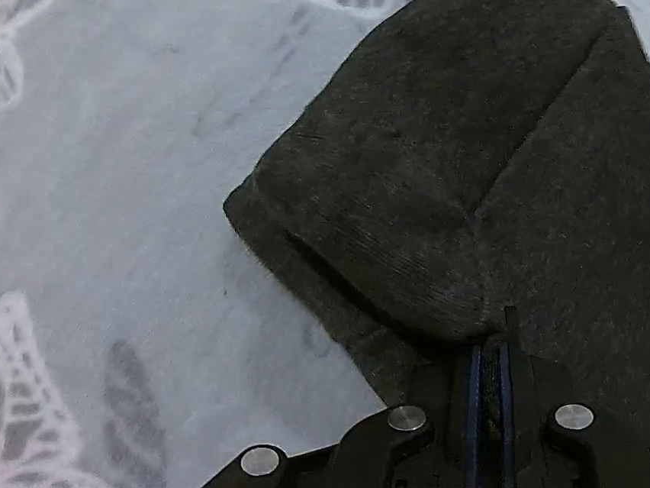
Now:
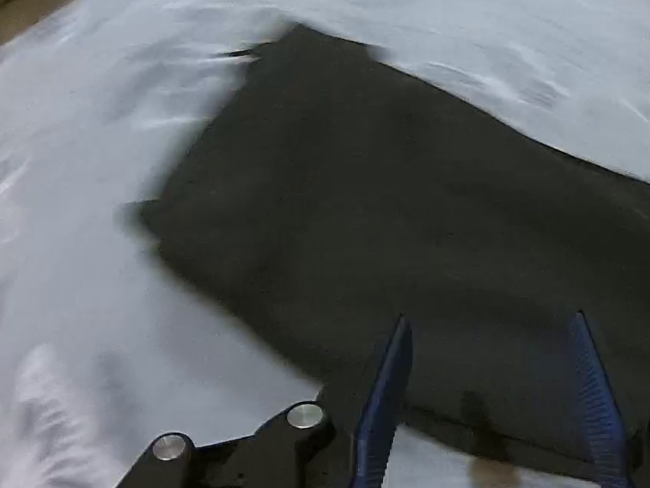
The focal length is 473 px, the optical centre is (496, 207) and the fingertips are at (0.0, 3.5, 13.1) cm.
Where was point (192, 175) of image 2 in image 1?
[346, 103]
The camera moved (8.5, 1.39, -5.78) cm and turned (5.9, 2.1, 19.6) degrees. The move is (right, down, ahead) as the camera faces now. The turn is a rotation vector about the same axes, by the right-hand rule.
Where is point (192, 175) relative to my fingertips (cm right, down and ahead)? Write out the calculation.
In image 1: (346, 103)
Lens distortion: too large to triangulate
Estimated depth ≈ 17.4 cm
Right of the camera ≈ -13.2 cm
Down from the camera ≈ -1.4 cm
Offset = (right, down, depth) − fingertips = (-13.2, -1.4, 17.4) − (0.0, 3.5, 13.1) = (-13.2, -4.9, 4.3) cm
Is that point where the fingertips would close? no
